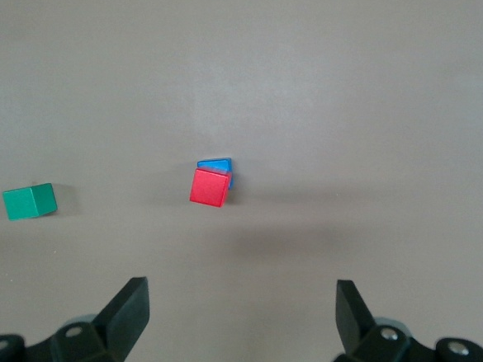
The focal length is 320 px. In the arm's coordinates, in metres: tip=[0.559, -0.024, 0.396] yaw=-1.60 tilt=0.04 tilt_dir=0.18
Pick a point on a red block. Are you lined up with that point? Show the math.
Red block: pixel (210, 185)
Where the gripper would land: (259, 186)
Offset right in the image ≈ -0.070 m
Offset up in the image ≈ 0.015 m
Image right, in the arm's axes = (cos(yaw), sin(yaw)) = (cos(-1.60), sin(-1.60)) = (-0.029, -1.000)
Image up, in the arm's axes = (-sin(yaw), cos(yaw)) = (1.000, -0.029)
Move = offset right × image right + offset up × image up = -0.070 × (-0.029, -1.000) + 0.015 × (1.000, -0.029) = (0.017, 0.070) m
New position = tip + move = (0.559, -0.024) + (0.017, 0.070) = (0.576, 0.046) m
Length of the move = √(0.017² + 0.070²) = 0.072 m
Lined up (within 0.02 m)? 0.072 ≥ 0.02, so no
